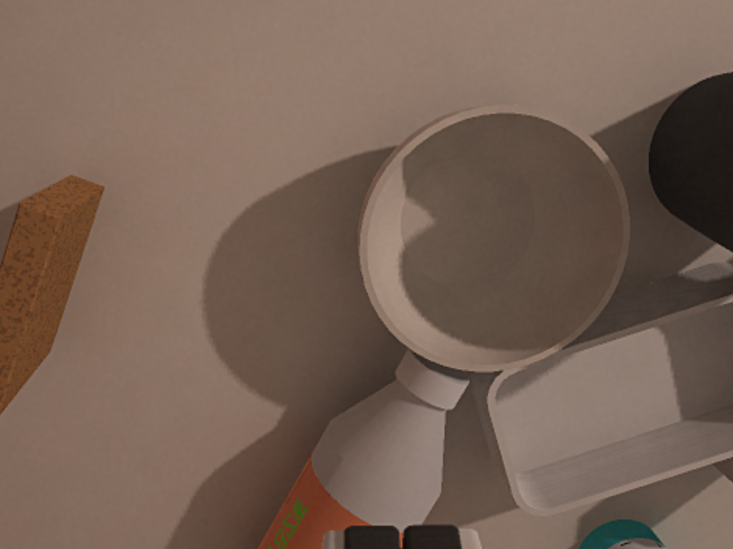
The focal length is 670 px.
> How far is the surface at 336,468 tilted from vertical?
35°
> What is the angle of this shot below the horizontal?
71°
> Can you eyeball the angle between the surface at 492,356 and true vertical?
4°
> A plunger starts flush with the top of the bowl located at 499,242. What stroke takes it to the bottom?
4.1 cm
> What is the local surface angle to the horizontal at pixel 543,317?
71°
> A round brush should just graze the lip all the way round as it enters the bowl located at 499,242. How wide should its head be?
10.4 cm
